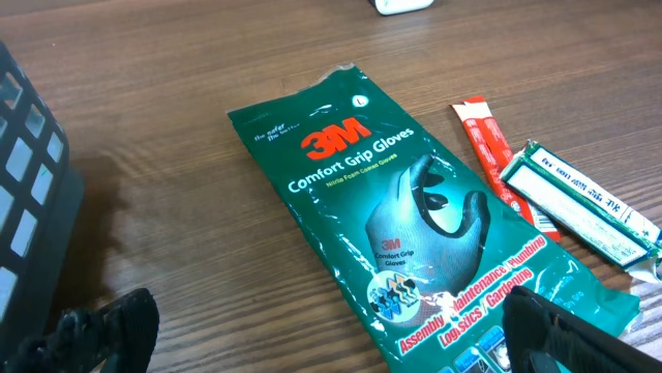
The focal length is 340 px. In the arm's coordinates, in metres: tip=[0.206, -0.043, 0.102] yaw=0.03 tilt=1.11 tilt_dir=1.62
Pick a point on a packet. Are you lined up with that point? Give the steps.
Packet: at (426, 248)
Going straight down, the gripper lands: below the picture
Error right in the picture: about 0.058 m
Error up in the picture: about 0.070 m
Picture right, in the arm's axes = (cos(yaw), sin(yaw)) = (cos(0.03), sin(0.03)) = (1.000, 0.030)
Picture up, in the arm's axes = (-sin(yaw), cos(yaw)) = (-0.030, 1.000)
Move = error right * picture right + error up * picture up = 0.058 * (1.000, 0.030) + 0.070 * (-0.030, 1.000) = (0.056, 0.072) m
Target = tip + move = (0.206, -0.043) + (0.056, 0.072) = (0.262, 0.029) m
Distance to move = sqrt(0.056^2 + 0.072^2) = 0.091 m
Lined up (within 0.02 m)? 0.091 >= 0.02, so no
